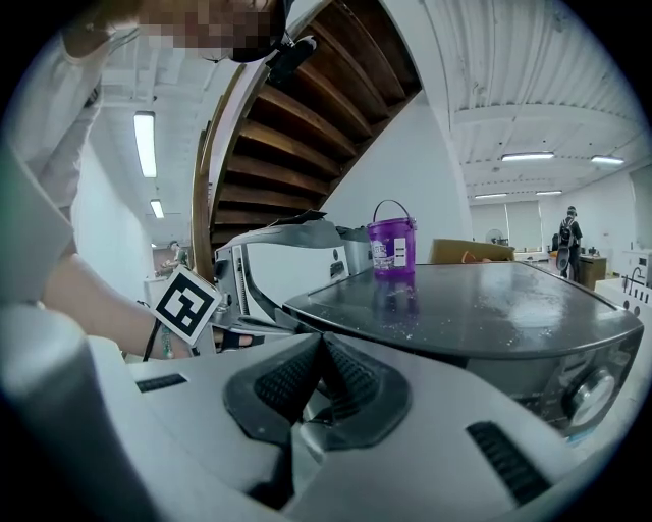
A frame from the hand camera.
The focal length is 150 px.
(1) In three-dimensional space, how far apart are point x=265, y=262 and point x=203, y=309? No need to be exact.
Solution: Around 0.4 meters
(2) How far is point x=423, y=204 from where the picture was taken? No need to be exact.
Solution: Around 1.3 meters
(3) closer one? point x=203, y=309 / point x=288, y=151
Solution: Point x=203, y=309
(4) Are the camera and point x=234, y=203 separated by more than 3 meters?
Solution: Nope
(5) Is point x=395, y=128 in excess of 2 meters from the lens?
Solution: Nope
